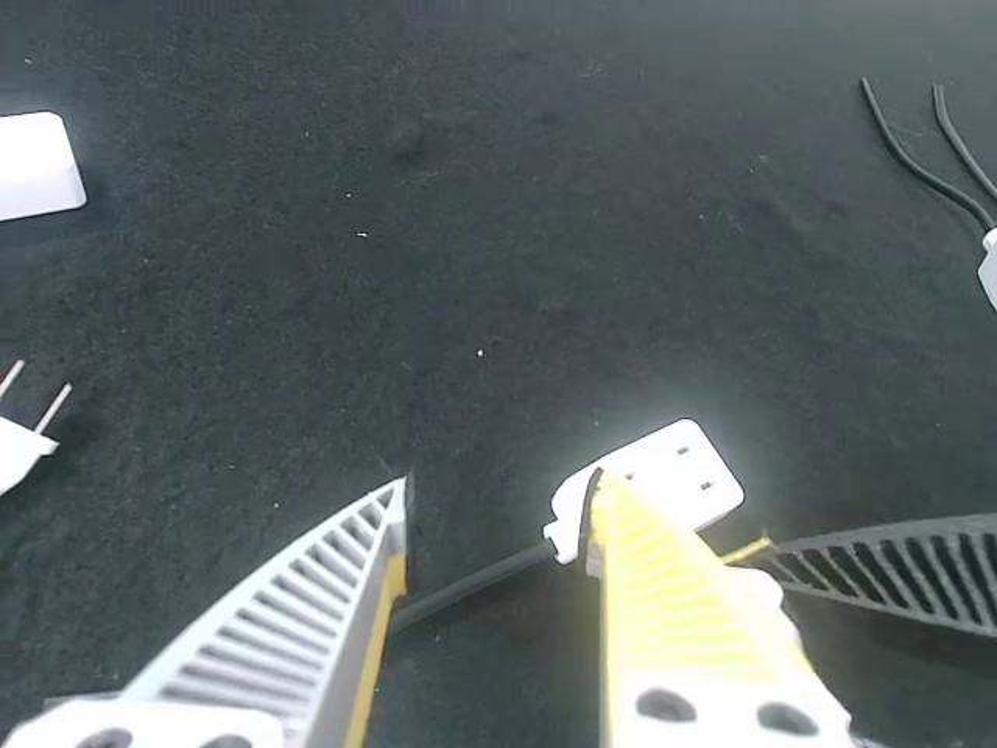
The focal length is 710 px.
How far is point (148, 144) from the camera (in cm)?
26.3
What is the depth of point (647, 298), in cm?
26.5
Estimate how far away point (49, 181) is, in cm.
23.9
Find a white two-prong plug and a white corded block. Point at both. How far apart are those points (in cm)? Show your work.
White two-prong plug: at (22, 444), depth ≈ 19.0 cm
White corded block: at (39, 175), depth ≈ 23.7 cm
Offset in the image plane ≈ 8.8 cm
Depth offset = 23.7 - 19.0 = 4.7 cm
Distance = √(offset in the image plane² + depth offset²) = √(8.8² + 4.7²) = 10.0 cm
